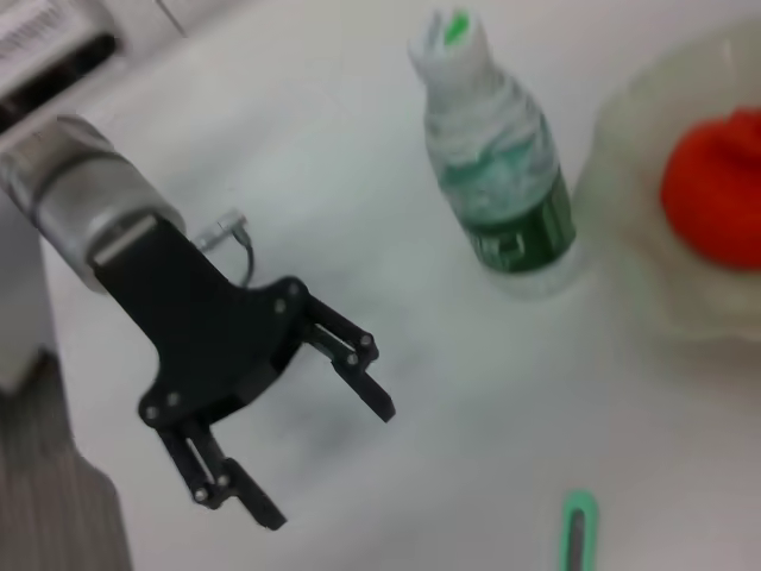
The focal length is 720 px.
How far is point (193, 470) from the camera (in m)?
0.303
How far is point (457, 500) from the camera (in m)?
0.371
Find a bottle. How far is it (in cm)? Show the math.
Location: (492, 154)
Edges: (435, 172), (549, 134)
Span in pixels = √((549 - 435)² + (172 - 134)²) = 120 px
True span ≈ 5.5 cm
Distance from the camera = focal length × true span / span in pixels = 720 × 5.5 / 120 = 33.0 cm
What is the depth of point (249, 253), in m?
0.525
